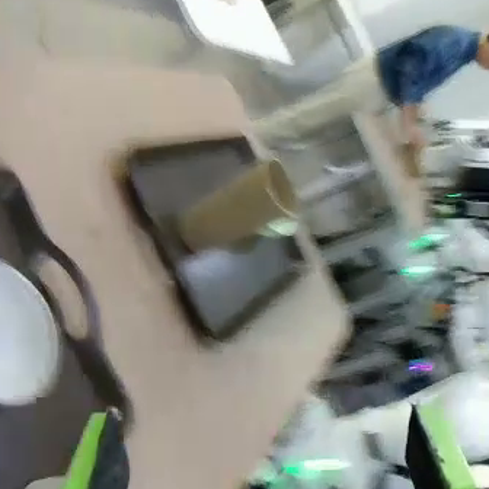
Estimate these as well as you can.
1. How wide does the hand have to open to take the tan cup?
1: 7.6 cm
2: 4.6 cm
3: 2.7 cm
1
2. From end to end, how long is the tan cup?
1: 8.1 cm
2: 4.0 cm
3: 16.3 cm
3
3. How far does the camera sit from the tan cup?
1: 29.7 cm
2: 65.1 cm
2
